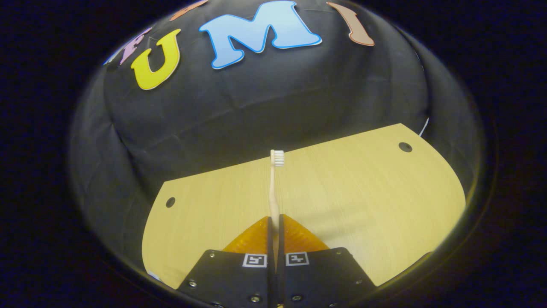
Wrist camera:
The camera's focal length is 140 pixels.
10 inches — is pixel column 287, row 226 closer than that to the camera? yes
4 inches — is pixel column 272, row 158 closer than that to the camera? no
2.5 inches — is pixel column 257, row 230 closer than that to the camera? no
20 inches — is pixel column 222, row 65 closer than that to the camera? yes
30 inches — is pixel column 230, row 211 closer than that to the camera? yes
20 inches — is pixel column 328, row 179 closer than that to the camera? yes
